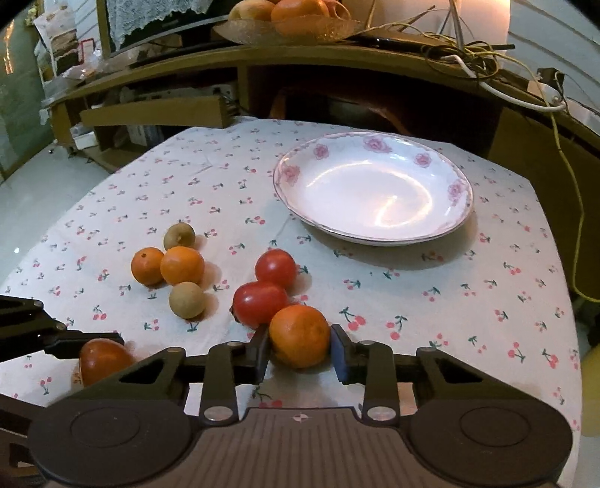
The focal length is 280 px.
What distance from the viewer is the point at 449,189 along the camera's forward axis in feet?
0.763

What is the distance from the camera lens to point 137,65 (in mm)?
539

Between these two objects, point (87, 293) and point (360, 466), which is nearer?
point (360, 466)

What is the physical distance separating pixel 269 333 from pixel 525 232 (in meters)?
0.268

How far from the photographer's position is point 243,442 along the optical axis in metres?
0.044

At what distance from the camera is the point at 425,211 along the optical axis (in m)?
0.232

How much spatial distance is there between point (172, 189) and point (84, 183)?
3.321 ft

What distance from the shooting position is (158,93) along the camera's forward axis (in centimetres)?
47.0

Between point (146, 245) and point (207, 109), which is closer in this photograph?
point (146, 245)

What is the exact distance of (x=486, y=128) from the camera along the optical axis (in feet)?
1.034

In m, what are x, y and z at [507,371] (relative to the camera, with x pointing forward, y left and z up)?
(0.135, -0.134, -0.070)

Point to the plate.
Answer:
(375, 234)

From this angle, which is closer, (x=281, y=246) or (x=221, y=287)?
(x=221, y=287)

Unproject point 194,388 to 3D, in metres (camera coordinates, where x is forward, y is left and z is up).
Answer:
(0.138, 0.061, -0.070)

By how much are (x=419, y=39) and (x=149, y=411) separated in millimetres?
567

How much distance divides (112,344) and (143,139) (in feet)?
2.654

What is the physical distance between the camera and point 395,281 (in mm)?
193

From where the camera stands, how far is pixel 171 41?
26.02 inches
